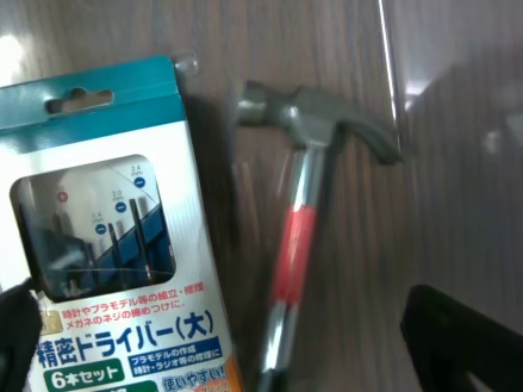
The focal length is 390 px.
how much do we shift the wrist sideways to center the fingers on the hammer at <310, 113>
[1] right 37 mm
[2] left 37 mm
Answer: 1
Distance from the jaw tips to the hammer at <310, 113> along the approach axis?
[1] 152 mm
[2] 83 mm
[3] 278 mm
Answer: 2
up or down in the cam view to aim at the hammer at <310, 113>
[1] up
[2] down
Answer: 1
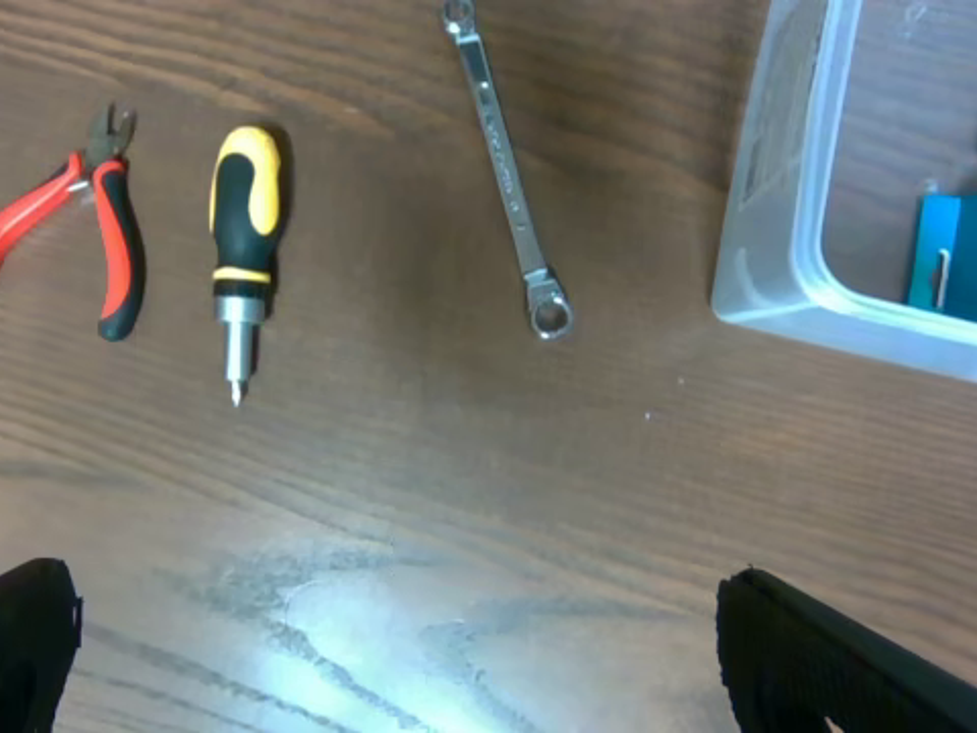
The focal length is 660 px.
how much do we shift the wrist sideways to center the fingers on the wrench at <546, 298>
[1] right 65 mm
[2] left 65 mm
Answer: 1
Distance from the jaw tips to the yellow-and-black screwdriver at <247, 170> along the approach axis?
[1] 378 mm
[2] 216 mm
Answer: 2
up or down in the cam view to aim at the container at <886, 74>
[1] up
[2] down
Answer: 1
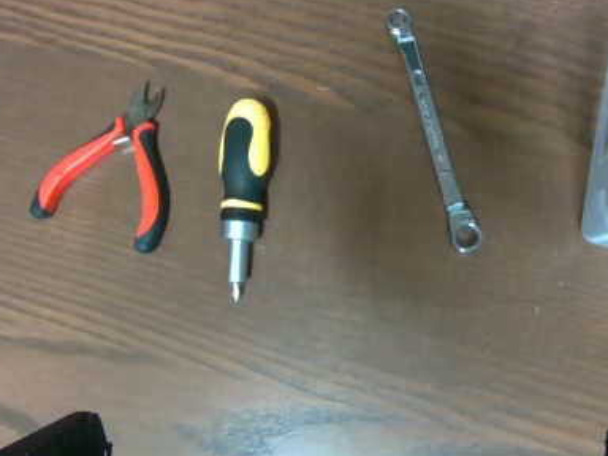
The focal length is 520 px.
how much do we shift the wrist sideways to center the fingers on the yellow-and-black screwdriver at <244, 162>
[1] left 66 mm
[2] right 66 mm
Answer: 1
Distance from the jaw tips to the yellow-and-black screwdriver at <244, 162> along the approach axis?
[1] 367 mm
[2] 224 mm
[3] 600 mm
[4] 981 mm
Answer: 2
